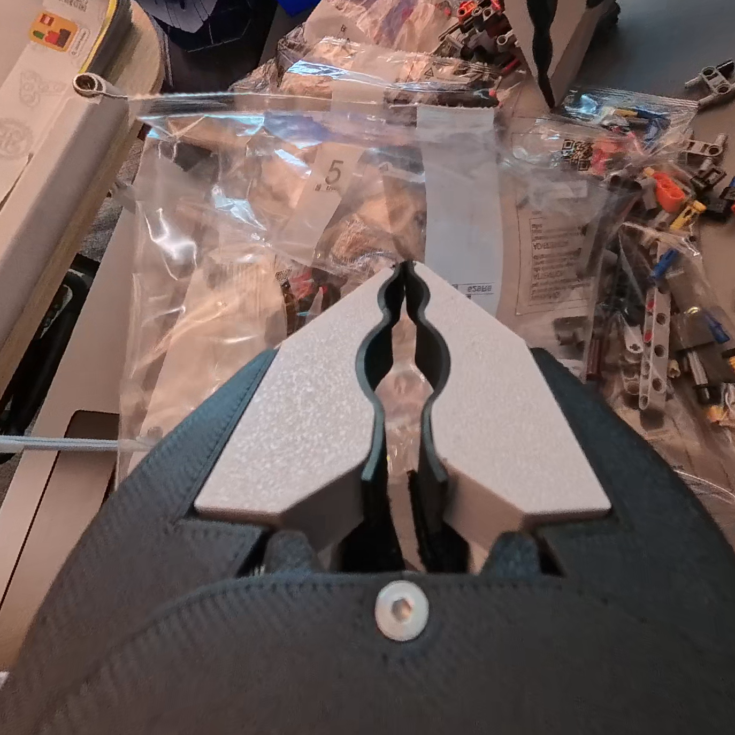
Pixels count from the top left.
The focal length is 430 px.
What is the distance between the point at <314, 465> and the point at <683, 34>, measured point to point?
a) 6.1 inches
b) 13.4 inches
b)
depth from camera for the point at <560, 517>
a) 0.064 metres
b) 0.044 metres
a)
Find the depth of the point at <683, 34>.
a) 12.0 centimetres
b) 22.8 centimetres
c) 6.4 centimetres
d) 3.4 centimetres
b)
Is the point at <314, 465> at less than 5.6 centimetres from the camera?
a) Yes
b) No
b)
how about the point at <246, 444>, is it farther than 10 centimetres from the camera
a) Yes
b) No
b)
